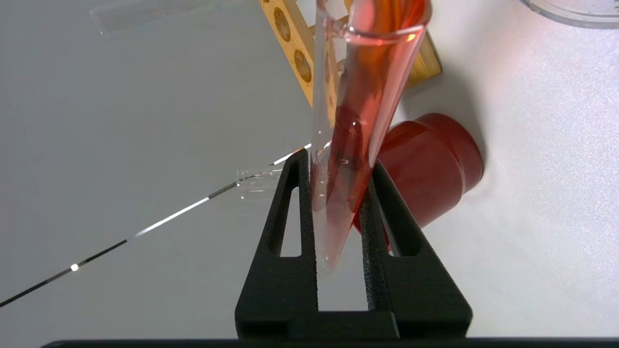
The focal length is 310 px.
Need to know the nearer one: the spot at (81, 268) or the spot at (596, 171).
[1] the spot at (596, 171)
[2] the spot at (81, 268)
Answer: [1] the spot at (596, 171)
how far away is the spot at (235, 69) from the camera in this shot
[1] 40.3 cm
[2] 78.9 cm
Answer: [1] 40.3 cm
So how far away from us is the spot at (529, 108) in this picture?
[1] 8.3 cm
[2] 17.6 cm
[3] 3.9 cm
[4] 1.8 cm
Answer: [2] 17.6 cm
What is the distance between the spot at (81, 268) and the spot at (235, 69), measured point to point?
[1] 17.5 cm
[2] 30.4 cm
Answer: [2] 30.4 cm
Tell me if the spot at (411, 122) is beyond 30 cm from the camera.
[1] No
[2] Yes
Answer: [1] No
Would you say the spot at (123, 299) sits under 15 cm away from the camera?
[1] Yes
[2] No
Answer: [2] No
depth of the spot at (227, 297)
[1] 40.4 cm
[2] 88.8 cm
Answer: [1] 40.4 cm
